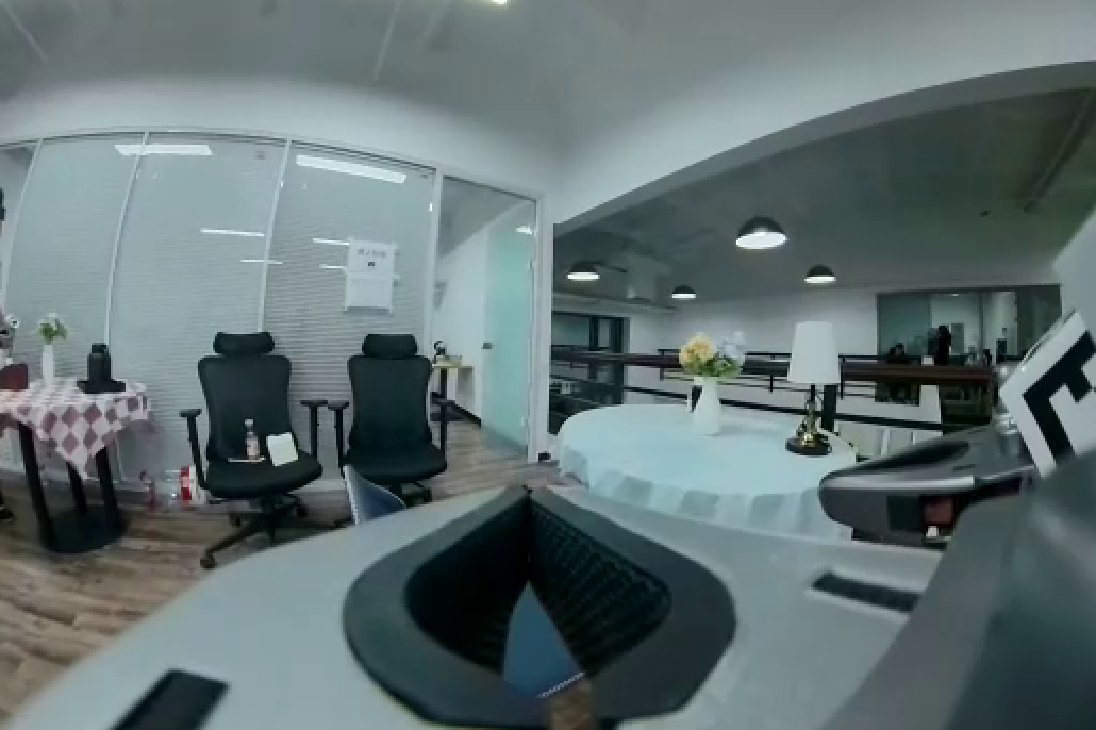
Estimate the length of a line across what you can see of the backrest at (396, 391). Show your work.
True span ~ 45.2 cm
Endpoints: (352, 391), (426, 391)
Span in the image = 426 - 352 = 74 px
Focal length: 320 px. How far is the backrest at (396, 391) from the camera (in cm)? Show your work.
Depth = focal length * true span / span in the image = 320 * 45.2 / 74 = 195.5 cm
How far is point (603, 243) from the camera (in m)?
5.633
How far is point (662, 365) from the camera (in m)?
1.989
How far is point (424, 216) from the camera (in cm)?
224.8
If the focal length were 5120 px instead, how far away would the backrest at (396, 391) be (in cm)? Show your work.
Depth = focal length * true span / span in the image = 5120 * 45.2 / 74 = 3127.4 cm
